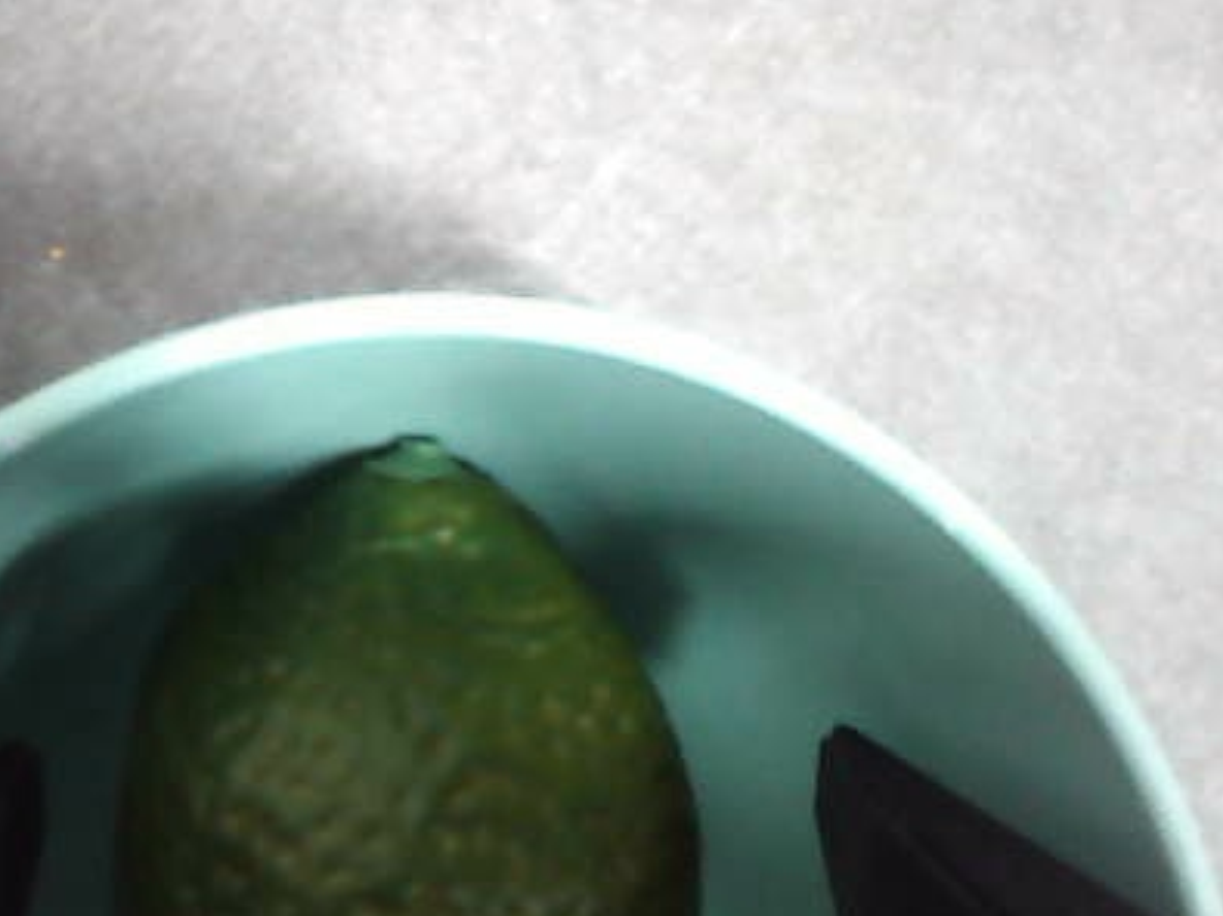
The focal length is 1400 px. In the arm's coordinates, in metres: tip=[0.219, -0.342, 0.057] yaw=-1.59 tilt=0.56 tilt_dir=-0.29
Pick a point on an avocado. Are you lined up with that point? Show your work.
Avocado: at (407, 846)
Spot straight below the gripper: (446, 776)
Error right in the image ≈ -0.007 m
Error up in the image ≈ -0.003 m
Image right, in the arm's axes = (cos(yaw), sin(yaw)) = (cos(-1.59), sin(-1.59)) = (-0.019, -1.000)
Image up, in the arm's axes = (-sin(yaw), cos(yaw)) = (1.000, -0.019)
Move = error right · image right + error up · image up = -0.007 · (-0.019, -1.000) + (-0.003) · (1.000, -0.019) = (-0.003, 0.007) m
Goal = tip + move = (0.219, -0.342) + (-0.003, 0.007) = (0.216, -0.335) m
Distance to move = √((-0.003)² + 0.007²) = 0.008 m
Lined up (within 0.02 m)? 0.008 < 0.02, so yes
